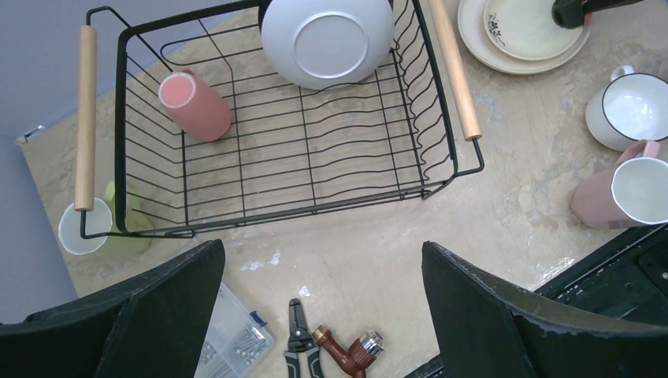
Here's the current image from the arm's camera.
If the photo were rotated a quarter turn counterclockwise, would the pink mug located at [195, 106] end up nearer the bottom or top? Bottom
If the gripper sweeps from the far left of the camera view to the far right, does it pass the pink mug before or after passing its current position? Before
